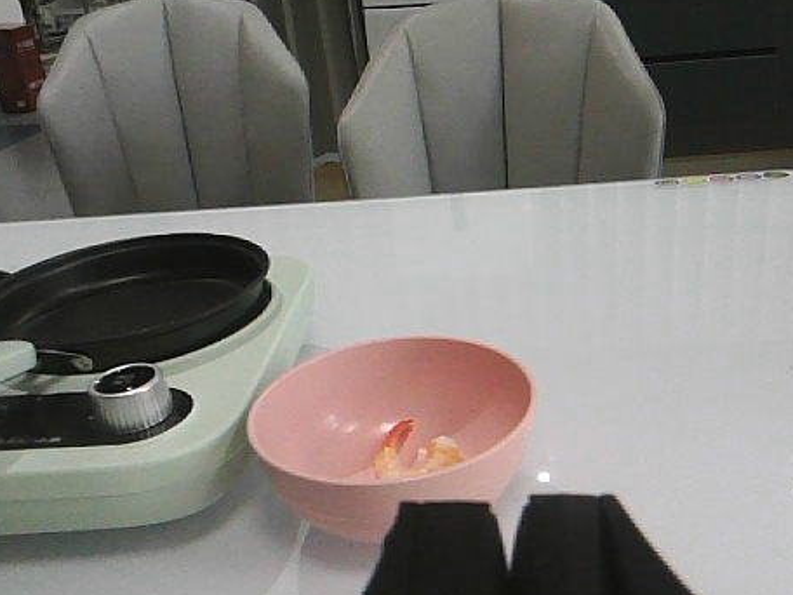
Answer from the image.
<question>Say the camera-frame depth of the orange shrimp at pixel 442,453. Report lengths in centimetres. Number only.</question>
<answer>42.8</answer>
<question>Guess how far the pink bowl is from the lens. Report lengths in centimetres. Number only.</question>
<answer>43.1</answer>
